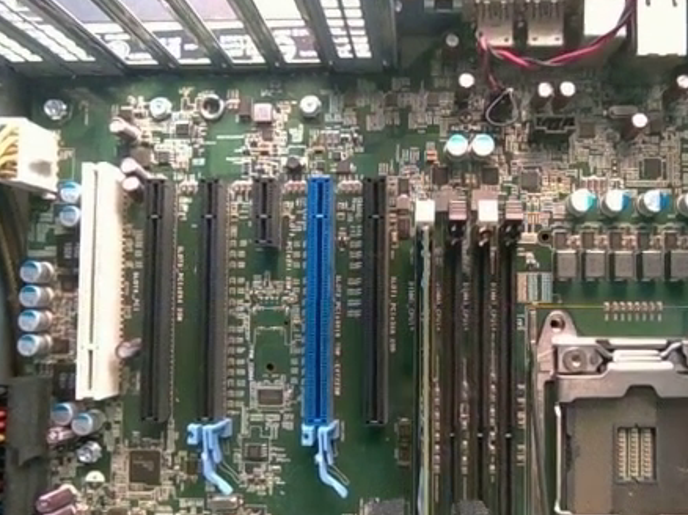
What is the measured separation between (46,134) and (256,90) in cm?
8.0

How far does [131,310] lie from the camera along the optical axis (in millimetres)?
243

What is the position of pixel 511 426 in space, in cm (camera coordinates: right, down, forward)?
(6.1, 6.2, 22.0)

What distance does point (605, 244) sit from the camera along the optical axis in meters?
0.223

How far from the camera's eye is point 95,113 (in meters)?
0.252

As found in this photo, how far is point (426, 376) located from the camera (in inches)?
8.79

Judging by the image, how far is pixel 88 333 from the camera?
23.0 cm

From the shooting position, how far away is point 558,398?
21.3 cm

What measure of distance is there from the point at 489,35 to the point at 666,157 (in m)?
0.081

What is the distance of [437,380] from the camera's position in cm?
22.5

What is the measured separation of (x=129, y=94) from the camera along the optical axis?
9.88 inches

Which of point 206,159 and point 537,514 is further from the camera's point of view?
point 206,159

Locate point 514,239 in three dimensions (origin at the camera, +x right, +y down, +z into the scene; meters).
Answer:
(0.062, -0.006, 0.220)

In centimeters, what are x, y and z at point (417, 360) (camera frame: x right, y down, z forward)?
(2.7, 3.8, 22.7)

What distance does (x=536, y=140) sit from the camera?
9.04 inches

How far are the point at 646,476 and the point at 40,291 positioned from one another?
234 millimetres

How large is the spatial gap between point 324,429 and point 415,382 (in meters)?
0.037

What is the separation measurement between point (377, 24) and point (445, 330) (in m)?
0.108

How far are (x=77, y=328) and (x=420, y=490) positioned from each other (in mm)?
143

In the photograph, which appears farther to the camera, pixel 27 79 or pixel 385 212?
pixel 27 79

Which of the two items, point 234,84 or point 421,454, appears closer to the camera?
point 421,454
